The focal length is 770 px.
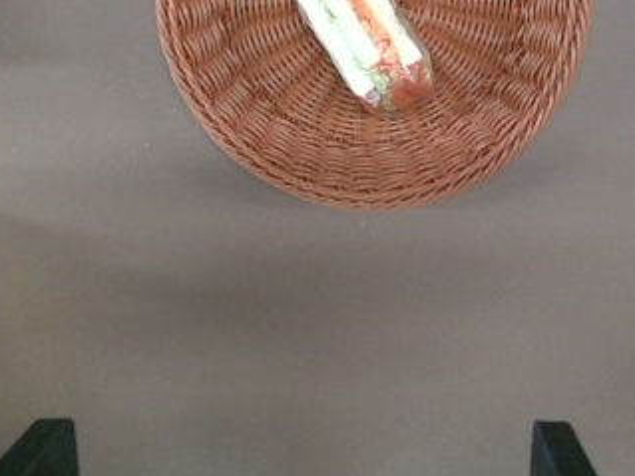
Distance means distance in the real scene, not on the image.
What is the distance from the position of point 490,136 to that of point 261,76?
0.176m

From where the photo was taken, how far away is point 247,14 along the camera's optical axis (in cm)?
56.1

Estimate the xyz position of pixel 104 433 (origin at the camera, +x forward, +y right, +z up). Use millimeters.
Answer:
(694, -183, -168)

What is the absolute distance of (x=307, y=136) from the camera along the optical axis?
581mm

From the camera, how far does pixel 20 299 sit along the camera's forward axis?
2.161ft

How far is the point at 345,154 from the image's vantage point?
0.578 meters

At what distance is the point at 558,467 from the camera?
0.416 feet

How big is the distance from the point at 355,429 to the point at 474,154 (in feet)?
0.887

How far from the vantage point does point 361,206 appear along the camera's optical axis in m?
0.555

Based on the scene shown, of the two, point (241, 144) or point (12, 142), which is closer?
point (241, 144)

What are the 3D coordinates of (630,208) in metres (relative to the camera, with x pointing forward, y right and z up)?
(0.597, 0.248, 0.024)

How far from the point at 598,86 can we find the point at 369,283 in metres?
0.237

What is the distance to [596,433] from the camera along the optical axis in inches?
26.10

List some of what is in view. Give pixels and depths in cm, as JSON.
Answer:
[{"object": "sandwich", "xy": [353, 10], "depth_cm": 47.1}, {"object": "round reddish-brown wicker basket", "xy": [225, 74], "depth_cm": 56.4}]

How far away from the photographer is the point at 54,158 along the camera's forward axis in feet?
2.027

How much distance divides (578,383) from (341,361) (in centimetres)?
20.1

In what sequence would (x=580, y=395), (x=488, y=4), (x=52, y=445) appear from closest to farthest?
(x=52, y=445), (x=488, y=4), (x=580, y=395)

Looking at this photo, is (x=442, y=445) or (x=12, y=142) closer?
(x=12, y=142)
